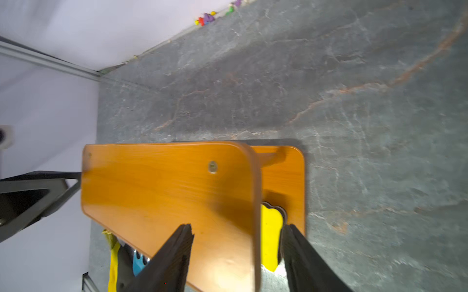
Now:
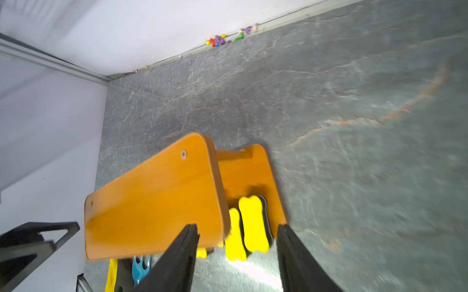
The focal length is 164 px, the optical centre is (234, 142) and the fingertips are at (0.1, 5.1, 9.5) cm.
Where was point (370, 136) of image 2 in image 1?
[379, 103]
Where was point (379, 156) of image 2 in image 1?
[390, 125]
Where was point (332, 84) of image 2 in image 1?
[334, 48]
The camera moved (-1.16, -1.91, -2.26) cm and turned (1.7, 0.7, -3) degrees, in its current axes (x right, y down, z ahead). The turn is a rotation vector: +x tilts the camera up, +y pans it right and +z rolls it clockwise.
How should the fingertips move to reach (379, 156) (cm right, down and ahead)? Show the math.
Same point in image 1: (390, 125)
Lens distortion: small, but non-square pixels can throw off triangulation
Estimated depth ~ 19.6 cm
Right of the camera = (x - centre x) * depth / focal length = (379 - 234) * 19.6 / 164 = 17.3 cm
Down from the camera = (y - centre y) * depth / focal length = (156 - 142) * 19.6 / 164 = 1.7 cm
Offset = (right, down, depth) - fingertips = (17.3, 1.7, 19.6) - (0.1, 5.1, 9.5) = (17.2, -3.4, 10.1) cm
Between the fingers? no
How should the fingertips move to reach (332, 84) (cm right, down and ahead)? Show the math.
Same point in image 1: (334, 48)
Lens distortion: small, but non-square pixels can throw off triangulation
Estimated depth ~ 22.9 cm
Right of the camera ~ 13.7 cm
Down from the camera ~ -7.6 cm
Offset = (right, down, depth) - fingertips = (13.7, -7.6, 22.9) - (0.1, 5.1, 9.5) = (13.6, -12.7, 13.4) cm
Between the fingers? no
